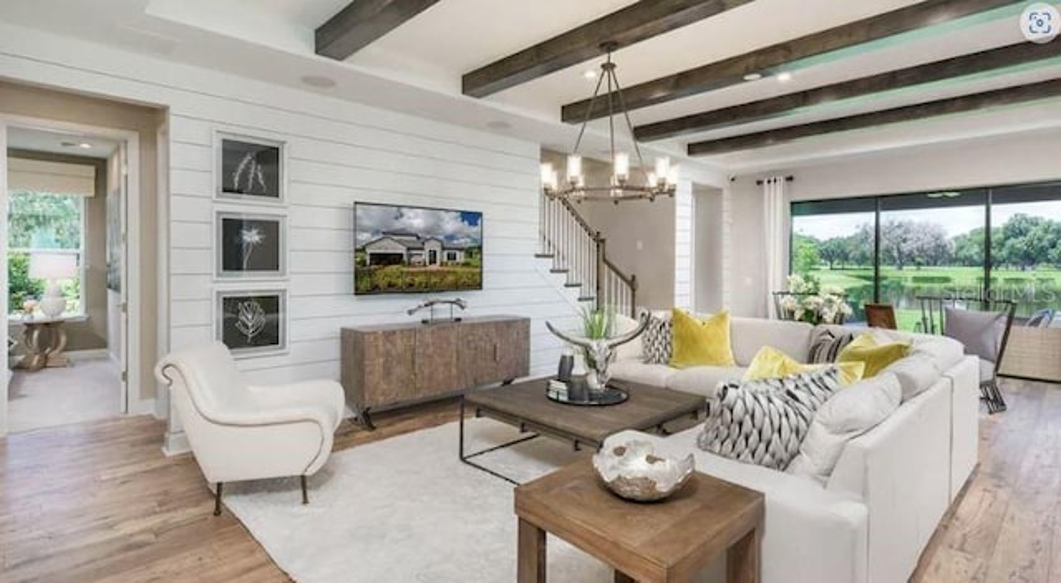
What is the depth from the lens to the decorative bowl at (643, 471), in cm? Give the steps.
Edges: (592, 457), (687, 481)
Real size parallel to the image plane ≈ 31.1 cm
Size in the image = sqrt((687 - 592)^2 + (481 - 457)^2) = 98 px
Focal length ≈ 560 px
Distance = focal length * real size / size in the image = 560 * 31.1 / 98 = 177.7 cm
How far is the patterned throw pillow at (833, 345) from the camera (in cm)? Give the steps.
Edges: (813, 339), (853, 339)
Real size parallel to the image plane ≈ 29.8 cm
Size in the image = 853 - 813 = 40 px
Distance = focal length * real size / size in the image = 560 * 29.8 / 40 = 417.2 cm
